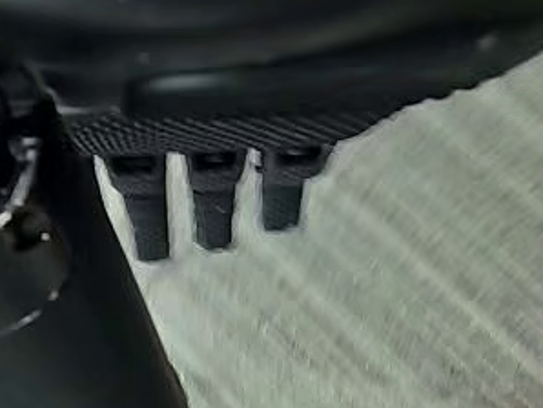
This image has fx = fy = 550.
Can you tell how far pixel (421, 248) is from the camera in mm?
612 millimeters

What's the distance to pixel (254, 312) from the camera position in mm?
617 millimeters

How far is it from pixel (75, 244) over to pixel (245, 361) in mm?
567 millimeters

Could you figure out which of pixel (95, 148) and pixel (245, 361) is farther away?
pixel (245, 361)

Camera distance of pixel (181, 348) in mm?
617 millimeters

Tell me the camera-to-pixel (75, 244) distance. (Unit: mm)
68 millimeters

